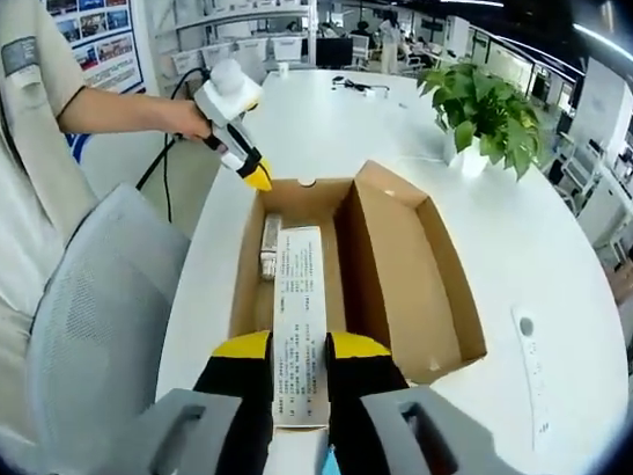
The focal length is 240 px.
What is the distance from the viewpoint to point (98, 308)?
0.216 metres

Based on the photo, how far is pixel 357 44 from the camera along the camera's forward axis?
401.9 centimetres

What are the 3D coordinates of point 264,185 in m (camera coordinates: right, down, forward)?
(-0.079, -0.079, 0.362)

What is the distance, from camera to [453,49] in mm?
4084

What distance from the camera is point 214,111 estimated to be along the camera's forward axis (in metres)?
0.254

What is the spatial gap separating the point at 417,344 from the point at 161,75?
2615mm

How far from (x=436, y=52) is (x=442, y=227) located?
646.1cm

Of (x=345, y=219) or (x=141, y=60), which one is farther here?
(x=141, y=60)

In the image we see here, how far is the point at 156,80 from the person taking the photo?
4.999 ft

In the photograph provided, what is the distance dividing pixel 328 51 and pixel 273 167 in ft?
7.724

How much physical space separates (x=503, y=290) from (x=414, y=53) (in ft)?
18.810

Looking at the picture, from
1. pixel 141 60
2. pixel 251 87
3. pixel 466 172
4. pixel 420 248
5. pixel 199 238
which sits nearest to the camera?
pixel 251 87

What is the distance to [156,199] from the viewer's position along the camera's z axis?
1579 mm

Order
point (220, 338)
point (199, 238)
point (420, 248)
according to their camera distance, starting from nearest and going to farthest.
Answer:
1. point (220, 338)
2. point (420, 248)
3. point (199, 238)

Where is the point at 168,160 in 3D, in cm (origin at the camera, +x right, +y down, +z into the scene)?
(-140.6, -72.7, 193.2)

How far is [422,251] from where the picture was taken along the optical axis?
36.6 centimetres

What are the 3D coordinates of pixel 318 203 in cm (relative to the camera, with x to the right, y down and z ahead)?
(0.4, -5.7, 40.5)

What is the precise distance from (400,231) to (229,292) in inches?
10.90

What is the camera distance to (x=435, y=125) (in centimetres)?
78.5

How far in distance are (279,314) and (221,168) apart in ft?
1.671

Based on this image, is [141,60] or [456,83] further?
[141,60]

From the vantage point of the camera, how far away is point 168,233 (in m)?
0.359
